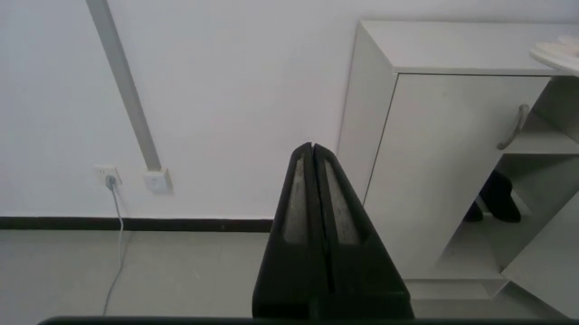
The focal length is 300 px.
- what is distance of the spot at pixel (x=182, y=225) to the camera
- 1.015 m.
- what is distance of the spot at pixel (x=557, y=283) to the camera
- 0.729 m.
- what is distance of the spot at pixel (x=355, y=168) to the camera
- 0.628 m.
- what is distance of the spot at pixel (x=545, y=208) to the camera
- 0.698 m.
